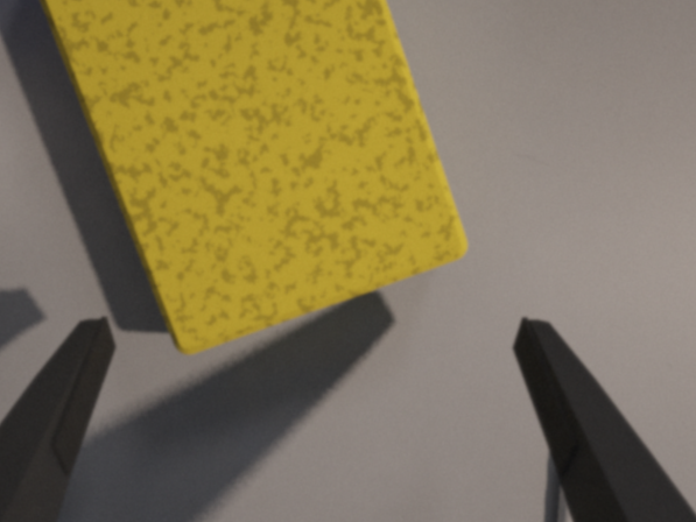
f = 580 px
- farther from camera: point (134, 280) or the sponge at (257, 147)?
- point (134, 280)
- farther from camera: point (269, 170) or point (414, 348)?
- point (414, 348)
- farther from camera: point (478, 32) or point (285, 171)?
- point (478, 32)
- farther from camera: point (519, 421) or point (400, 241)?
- point (519, 421)
